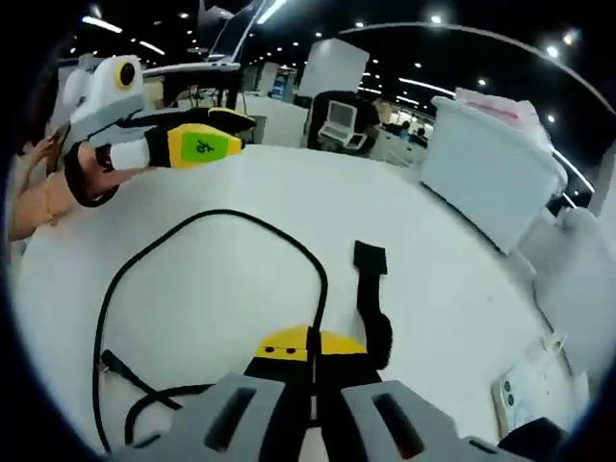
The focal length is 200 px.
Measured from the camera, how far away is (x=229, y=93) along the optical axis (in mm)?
517

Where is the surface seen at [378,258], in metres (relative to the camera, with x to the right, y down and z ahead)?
(0.061, 0.027, 0.202)

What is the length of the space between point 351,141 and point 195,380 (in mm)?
3031

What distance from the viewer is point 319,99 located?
282.0cm

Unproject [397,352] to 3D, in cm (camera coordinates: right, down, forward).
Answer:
(5.9, 9.1, 12.5)

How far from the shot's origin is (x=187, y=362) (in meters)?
0.080

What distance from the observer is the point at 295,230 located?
0.681 feet

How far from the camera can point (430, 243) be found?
0.906 feet

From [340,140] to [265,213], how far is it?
109.91 inches

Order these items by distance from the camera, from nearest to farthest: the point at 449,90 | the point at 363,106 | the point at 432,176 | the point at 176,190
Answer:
the point at 176,190 < the point at 432,176 < the point at 363,106 < the point at 449,90

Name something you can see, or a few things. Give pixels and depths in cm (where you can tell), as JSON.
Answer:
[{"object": "black data cable", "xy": [220, 212]}, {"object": "white desk", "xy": [231, 188], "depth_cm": 23.9}, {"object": "phone", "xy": [525, 384]}, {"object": "black velcro strap", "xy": [371, 293], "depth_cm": 16.2}]

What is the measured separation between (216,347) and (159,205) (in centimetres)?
17.0

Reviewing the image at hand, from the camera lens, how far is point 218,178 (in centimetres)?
25.0

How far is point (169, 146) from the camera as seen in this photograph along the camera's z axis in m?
0.091

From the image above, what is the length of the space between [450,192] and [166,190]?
24.69 inches

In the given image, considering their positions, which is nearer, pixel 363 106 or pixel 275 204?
pixel 275 204

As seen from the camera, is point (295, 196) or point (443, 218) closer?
point (295, 196)

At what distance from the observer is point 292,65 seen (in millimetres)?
3892
